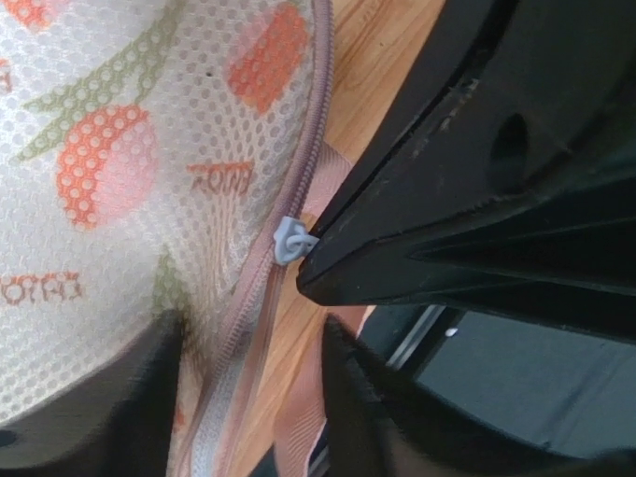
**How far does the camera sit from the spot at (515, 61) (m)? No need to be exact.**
0.07

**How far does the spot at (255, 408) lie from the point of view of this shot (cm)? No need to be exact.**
20

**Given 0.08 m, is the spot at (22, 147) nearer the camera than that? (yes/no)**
no

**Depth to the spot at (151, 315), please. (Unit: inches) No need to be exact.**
6

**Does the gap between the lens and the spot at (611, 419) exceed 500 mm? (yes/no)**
no

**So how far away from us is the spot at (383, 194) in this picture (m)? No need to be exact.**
0.10

